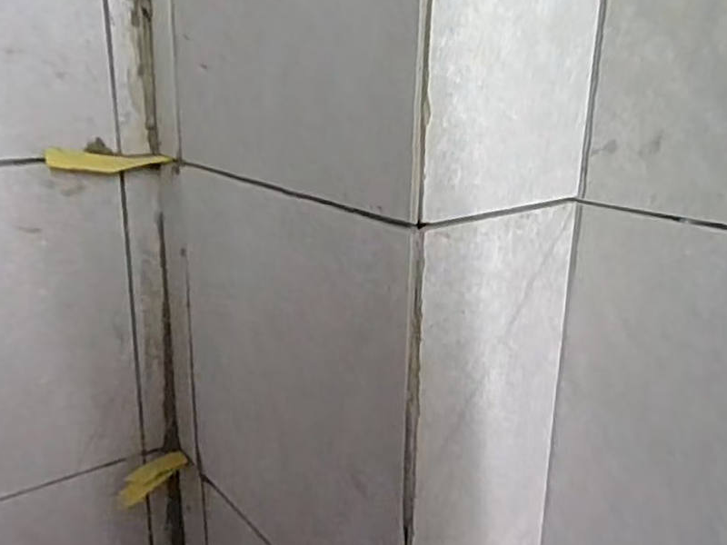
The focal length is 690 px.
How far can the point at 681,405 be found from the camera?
207 millimetres

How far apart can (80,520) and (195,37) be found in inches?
9.26

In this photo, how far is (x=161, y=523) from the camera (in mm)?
368

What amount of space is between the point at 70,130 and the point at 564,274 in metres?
0.209

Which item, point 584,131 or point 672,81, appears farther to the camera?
point 584,131

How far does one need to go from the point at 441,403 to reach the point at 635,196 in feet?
0.278

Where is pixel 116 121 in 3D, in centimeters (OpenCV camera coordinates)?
(-10.8, -6.6, 30.1)

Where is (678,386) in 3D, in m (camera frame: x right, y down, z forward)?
(0.094, 0.034, 0.206)

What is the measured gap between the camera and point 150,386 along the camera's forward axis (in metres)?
0.344

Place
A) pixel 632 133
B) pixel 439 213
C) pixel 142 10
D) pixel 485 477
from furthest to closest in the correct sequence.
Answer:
1. pixel 142 10
2. pixel 485 477
3. pixel 632 133
4. pixel 439 213

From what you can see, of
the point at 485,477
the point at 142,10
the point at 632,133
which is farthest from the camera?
the point at 142,10

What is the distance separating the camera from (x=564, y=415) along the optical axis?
0.793ft

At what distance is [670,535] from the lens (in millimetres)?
218

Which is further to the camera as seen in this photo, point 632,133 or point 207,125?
point 207,125

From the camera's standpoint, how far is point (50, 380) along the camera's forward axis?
12.36 inches

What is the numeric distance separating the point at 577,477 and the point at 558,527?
24 mm

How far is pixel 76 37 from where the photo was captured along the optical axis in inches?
11.19

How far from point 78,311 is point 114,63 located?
0.111 meters

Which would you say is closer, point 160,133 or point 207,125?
point 207,125

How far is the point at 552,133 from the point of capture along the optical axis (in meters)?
0.205

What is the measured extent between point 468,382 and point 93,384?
7.89 inches

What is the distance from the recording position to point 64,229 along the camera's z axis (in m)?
0.300

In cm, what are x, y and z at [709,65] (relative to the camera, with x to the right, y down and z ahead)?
(9.2, -5.5, 18.4)
